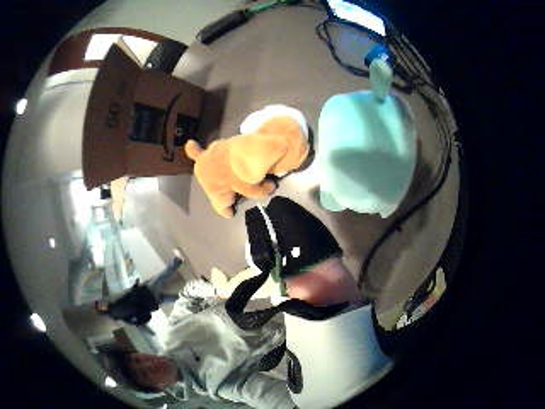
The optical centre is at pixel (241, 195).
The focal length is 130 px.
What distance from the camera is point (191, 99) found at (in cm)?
24.1

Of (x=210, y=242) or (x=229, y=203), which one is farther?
(x=210, y=242)

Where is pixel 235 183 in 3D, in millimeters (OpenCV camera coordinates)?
(-7, -16, 165)

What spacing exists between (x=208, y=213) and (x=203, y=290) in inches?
17.20

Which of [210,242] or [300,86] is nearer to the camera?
[300,86]

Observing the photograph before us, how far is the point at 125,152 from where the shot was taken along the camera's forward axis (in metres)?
0.171

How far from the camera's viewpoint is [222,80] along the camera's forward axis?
0.757 ft

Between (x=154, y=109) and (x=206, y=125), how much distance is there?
118mm

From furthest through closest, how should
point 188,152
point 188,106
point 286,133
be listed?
1. point 188,106
2. point 188,152
3. point 286,133

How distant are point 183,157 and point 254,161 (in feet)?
0.709

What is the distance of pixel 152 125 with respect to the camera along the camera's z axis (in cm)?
19.6

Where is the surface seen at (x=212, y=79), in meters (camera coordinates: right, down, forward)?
(-0.072, -0.282, 0.247)

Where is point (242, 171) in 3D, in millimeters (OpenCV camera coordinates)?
(1, -26, 140)

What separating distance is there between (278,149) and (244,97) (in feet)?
0.534

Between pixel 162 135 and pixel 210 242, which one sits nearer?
pixel 162 135

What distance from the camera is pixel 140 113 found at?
16.9 centimetres

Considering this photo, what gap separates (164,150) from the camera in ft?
0.772

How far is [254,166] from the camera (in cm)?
13.0

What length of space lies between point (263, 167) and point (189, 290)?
2.173ft

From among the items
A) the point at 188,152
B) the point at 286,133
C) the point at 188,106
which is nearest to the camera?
the point at 286,133

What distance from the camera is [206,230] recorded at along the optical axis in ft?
1.032

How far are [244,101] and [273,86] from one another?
5.9 centimetres

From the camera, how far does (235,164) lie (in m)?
0.141
